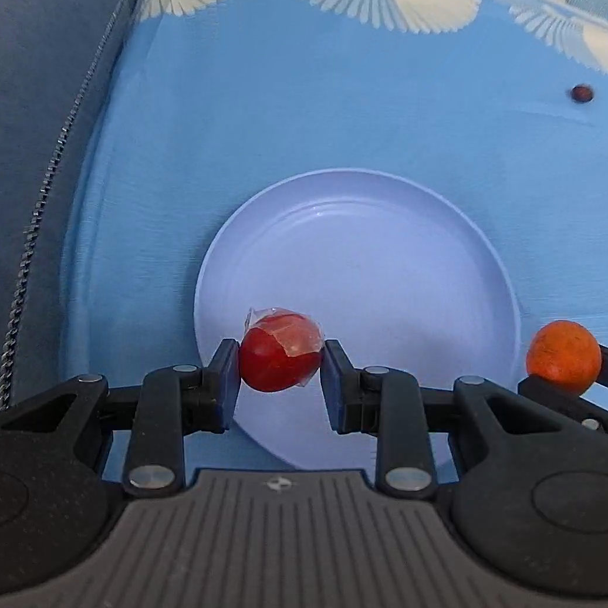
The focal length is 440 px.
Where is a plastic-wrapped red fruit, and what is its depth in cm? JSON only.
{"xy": [281, 350], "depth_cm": 14.2}
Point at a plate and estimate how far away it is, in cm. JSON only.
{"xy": [413, 216], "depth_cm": 29.5}
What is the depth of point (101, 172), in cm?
29.6
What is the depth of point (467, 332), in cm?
25.9
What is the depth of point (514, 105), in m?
0.383
